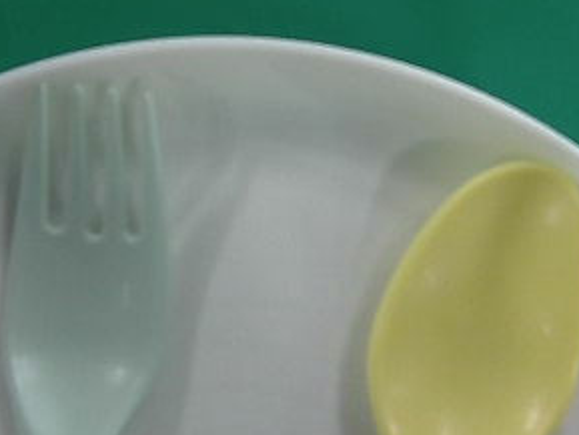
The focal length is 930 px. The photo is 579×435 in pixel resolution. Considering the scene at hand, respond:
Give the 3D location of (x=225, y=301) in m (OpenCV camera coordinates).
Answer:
(-0.010, 0.014, 0.155)

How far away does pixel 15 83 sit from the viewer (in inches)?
5.51

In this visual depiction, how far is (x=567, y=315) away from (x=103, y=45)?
3.49 inches

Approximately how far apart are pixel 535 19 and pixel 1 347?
0.342ft

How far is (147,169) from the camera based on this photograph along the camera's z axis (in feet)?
0.492

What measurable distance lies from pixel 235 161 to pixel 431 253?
1.38 inches

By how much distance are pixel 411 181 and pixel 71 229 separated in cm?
5.5

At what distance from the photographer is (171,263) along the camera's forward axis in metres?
0.154

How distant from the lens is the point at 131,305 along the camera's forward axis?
0.504ft

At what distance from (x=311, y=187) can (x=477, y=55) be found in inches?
1.45

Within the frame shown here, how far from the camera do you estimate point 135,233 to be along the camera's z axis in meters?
0.152

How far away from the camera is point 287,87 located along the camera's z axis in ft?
0.467

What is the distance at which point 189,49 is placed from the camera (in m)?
0.137

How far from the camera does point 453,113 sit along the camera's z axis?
138mm

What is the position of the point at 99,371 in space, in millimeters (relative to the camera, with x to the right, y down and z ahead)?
(-30, 25, 154)

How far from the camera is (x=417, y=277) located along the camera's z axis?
0.147 metres

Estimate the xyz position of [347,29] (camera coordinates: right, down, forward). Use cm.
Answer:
(1.0, -3.2, 15.7)

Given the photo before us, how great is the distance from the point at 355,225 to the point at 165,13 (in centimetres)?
4.8
